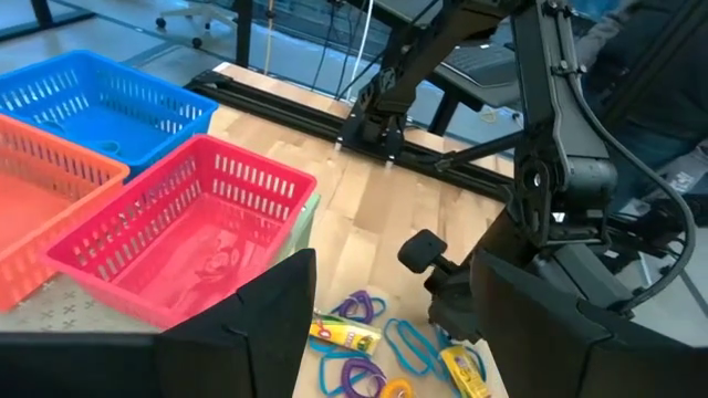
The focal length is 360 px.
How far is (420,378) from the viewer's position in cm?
41.6

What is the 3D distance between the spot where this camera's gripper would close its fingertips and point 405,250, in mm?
330

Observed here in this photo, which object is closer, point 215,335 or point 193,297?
point 215,335

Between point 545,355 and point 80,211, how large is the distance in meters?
0.261

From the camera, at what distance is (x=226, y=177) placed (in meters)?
0.320

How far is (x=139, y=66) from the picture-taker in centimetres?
247.0

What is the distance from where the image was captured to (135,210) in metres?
0.254

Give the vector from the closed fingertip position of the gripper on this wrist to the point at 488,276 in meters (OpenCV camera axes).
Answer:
(0.024, 0.000, -0.017)

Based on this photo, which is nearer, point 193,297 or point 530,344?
point 530,344

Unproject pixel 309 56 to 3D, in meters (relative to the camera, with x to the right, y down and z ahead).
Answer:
(-0.434, -1.316, 3.220)

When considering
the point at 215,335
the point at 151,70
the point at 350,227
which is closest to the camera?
the point at 215,335

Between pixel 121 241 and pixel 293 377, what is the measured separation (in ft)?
0.720

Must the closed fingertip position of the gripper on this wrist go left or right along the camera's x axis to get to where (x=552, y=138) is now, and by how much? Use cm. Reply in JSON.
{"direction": "right", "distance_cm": 15.4}

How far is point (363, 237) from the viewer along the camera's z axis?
1.837ft

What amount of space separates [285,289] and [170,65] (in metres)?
3.024

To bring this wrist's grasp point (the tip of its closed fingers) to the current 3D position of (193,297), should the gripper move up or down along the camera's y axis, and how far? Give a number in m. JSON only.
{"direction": "down", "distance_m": 0.050}

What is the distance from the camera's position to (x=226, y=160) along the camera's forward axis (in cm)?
31.2

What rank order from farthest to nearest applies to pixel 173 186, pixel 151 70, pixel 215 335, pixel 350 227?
pixel 151 70, pixel 350 227, pixel 173 186, pixel 215 335

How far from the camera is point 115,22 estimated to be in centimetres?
285.1

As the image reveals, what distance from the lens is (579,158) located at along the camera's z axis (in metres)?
0.292

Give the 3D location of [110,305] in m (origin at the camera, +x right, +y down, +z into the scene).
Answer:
(-0.162, 0.067, 0.232)

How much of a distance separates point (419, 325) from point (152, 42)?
3.195 metres

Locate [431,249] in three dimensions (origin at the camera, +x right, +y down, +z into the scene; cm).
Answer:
(9.1, 5.7, 43.6)

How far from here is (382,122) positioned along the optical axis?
698mm

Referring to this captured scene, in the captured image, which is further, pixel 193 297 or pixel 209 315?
pixel 193 297

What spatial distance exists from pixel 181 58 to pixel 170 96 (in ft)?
9.230

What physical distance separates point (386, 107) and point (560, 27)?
36.5 cm
